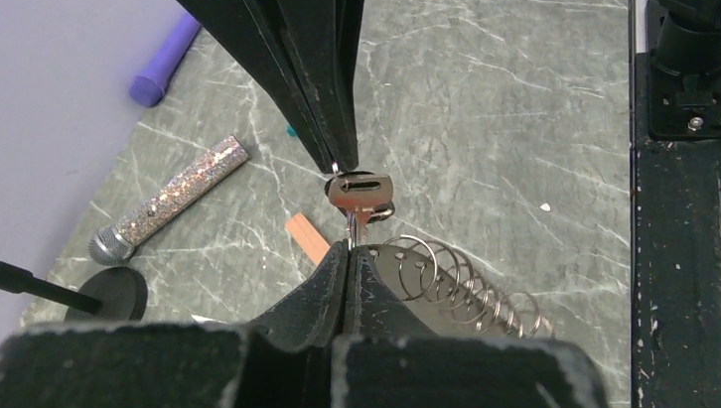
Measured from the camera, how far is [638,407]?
31.4 centimetres

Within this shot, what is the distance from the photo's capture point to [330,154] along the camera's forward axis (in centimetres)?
13.9

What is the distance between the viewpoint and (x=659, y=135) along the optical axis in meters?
0.401

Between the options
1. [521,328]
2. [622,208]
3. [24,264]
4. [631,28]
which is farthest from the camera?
[24,264]

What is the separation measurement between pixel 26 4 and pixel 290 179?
418 millimetres

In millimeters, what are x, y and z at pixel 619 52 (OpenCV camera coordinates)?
(292, -172, 473)

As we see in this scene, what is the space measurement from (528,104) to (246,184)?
0.358m

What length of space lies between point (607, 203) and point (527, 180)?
0.076 meters

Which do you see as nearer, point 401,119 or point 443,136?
point 443,136

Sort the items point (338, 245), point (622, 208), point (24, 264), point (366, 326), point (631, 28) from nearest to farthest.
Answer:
1. point (366, 326)
2. point (338, 245)
3. point (622, 208)
4. point (631, 28)
5. point (24, 264)

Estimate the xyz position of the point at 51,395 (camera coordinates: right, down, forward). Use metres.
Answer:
(-0.022, 0.014, 0.031)

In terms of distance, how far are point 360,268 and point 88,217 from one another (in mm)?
652

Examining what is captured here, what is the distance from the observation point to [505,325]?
36.6cm

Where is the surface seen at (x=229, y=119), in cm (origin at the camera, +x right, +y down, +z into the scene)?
(-19.3, -12.5, 63.7)

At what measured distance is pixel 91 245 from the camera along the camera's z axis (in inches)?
20.86

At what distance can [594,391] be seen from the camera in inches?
1.21

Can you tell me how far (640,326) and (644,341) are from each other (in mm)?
13

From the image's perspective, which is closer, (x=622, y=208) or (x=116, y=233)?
(x=622, y=208)

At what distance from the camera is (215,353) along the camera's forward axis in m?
0.033

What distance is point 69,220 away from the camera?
633mm

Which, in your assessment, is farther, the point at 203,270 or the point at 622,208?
the point at 203,270

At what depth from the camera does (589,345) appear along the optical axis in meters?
0.345
